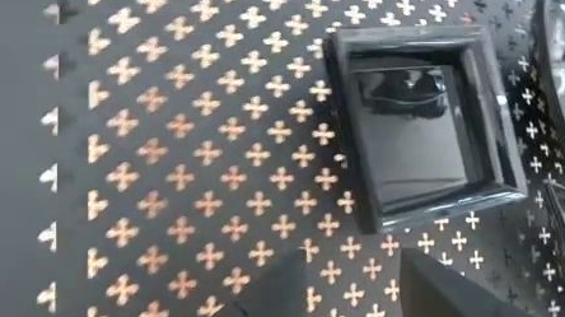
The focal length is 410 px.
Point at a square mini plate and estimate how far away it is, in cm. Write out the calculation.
Location: (419, 96)
Opposite edges: (401, 28), (445, 215)
Span in pixels = sqrt((445 - 401)^2 + (215 - 28)^2) = 192 px
True span: about 6.5 cm
Distance from the camera = focal length * true span / span in pixels = 410 * 6.5 / 192 = 13.9 cm
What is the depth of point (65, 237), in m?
0.11
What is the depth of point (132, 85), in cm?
12.1
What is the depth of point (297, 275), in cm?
8.7
